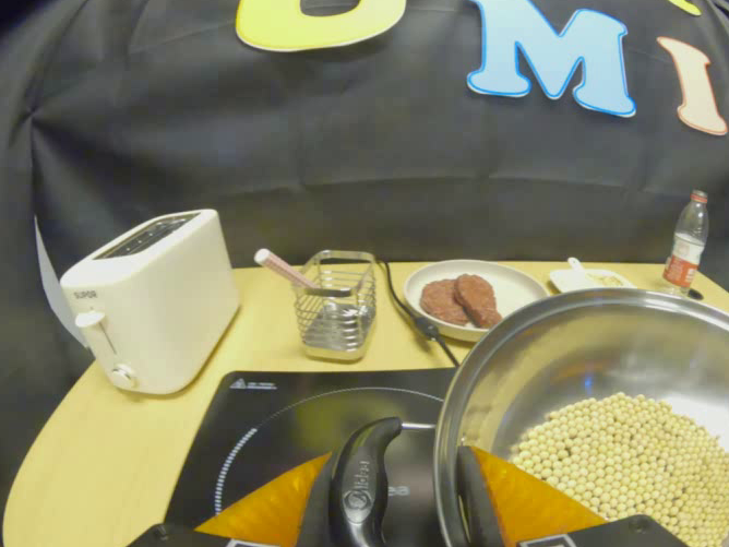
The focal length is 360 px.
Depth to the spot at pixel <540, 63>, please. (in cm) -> The spot at pixel <540, 63> sits about 48.7 cm away.
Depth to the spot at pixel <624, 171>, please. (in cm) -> The spot at pixel <624, 171> sits about 55.1 cm away.
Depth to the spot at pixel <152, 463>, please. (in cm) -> The spot at pixel <152, 463> sits about 25.7 cm away.
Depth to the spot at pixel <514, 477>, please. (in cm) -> The spot at pixel <514, 477> sits about 9.5 cm away.
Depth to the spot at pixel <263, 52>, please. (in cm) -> The spot at pixel <263, 52> sits about 48.3 cm away.
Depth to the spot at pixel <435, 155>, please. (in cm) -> The spot at pixel <435, 155> sits about 58.4 cm away.
